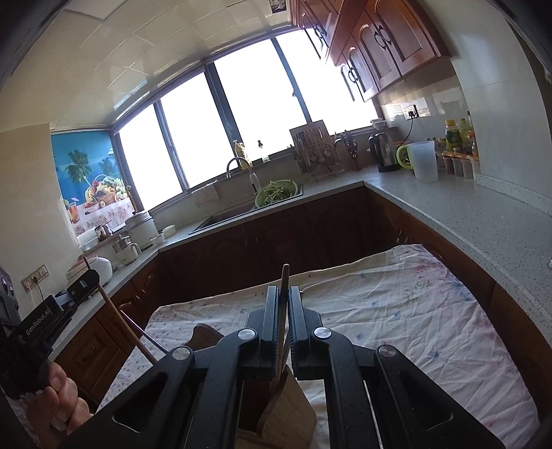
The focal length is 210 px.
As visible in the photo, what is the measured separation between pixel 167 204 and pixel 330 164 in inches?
60.35

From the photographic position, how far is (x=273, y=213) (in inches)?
46.69

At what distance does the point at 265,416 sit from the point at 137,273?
1.347 m

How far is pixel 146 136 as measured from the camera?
175.8cm

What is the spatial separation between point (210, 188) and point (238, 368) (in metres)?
1.805

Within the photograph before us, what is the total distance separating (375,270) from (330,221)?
765mm

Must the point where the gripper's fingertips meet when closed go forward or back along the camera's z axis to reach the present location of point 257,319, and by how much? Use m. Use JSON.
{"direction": "back", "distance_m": 0.036}

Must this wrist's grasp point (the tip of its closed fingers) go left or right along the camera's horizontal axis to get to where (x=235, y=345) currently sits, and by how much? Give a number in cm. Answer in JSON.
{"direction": "left", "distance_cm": 1.8}

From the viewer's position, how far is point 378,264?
0.438 meters

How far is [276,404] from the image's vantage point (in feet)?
0.420

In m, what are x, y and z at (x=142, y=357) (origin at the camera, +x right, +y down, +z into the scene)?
(-0.357, 0.312, 0.398)

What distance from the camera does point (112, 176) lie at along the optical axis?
1.691 metres

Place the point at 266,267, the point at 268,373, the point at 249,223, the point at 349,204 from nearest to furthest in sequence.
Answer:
the point at 268,373 < the point at 349,204 < the point at 249,223 < the point at 266,267

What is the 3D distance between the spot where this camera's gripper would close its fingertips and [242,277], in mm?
1280

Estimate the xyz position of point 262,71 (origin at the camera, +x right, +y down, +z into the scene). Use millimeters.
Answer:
(-163, -1491, 1487)

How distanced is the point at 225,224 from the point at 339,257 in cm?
71.1

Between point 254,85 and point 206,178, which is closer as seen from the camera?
point 254,85

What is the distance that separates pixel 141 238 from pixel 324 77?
2093 mm

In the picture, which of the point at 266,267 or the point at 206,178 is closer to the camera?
the point at 266,267

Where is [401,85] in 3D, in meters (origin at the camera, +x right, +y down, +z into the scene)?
(0.627, -0.787, 0.756)

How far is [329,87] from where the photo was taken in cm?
148.8

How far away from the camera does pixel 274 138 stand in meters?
1.698

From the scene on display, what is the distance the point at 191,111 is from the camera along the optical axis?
1670 millimetres

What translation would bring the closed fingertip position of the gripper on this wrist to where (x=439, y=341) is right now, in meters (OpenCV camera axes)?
(0.233, 0.117, 0.090)

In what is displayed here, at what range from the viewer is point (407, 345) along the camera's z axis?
0.246 metres

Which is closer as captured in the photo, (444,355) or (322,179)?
(444,355)

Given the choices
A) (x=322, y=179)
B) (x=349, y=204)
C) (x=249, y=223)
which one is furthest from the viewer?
(x=322, y=179)
